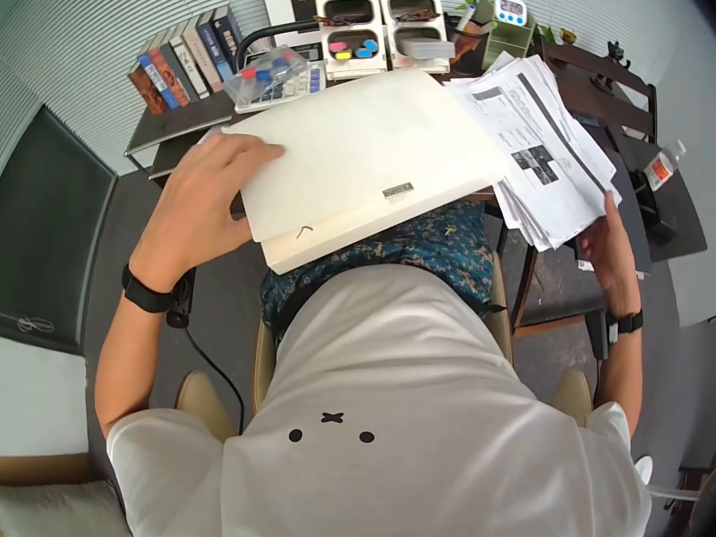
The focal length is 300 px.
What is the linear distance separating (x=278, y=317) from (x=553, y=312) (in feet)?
3.703

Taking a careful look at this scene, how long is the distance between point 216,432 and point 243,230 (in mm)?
246

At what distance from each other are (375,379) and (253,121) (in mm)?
366

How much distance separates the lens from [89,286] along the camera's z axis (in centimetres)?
122.9

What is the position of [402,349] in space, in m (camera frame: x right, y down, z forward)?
(0.046, 0.081, 0.290)

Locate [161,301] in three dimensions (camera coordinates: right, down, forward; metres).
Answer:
(-0.195, 0.034, 0.247)

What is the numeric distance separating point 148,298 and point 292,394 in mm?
169

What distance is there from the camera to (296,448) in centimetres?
19.9

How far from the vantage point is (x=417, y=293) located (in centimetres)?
34.7

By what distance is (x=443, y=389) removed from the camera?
0.238m

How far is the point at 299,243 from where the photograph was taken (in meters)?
0.308

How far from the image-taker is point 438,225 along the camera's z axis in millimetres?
574

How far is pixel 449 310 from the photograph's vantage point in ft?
1.116

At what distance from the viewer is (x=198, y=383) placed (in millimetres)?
317

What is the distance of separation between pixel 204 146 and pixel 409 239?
399 millimetres

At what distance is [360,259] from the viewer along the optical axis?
0.487 meters

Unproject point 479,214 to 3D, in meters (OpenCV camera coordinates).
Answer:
(0.270, -0.116, 0.606)
